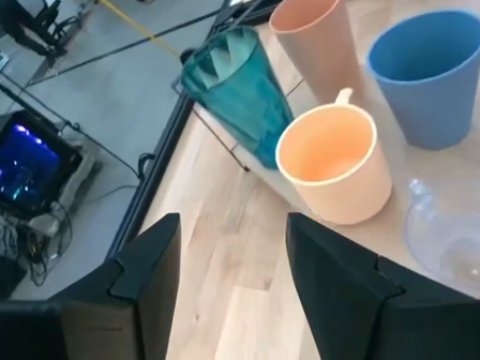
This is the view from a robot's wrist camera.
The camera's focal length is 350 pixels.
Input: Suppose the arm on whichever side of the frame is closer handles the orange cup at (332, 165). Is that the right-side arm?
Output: yes
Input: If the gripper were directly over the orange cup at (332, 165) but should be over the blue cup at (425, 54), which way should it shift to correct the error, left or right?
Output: right
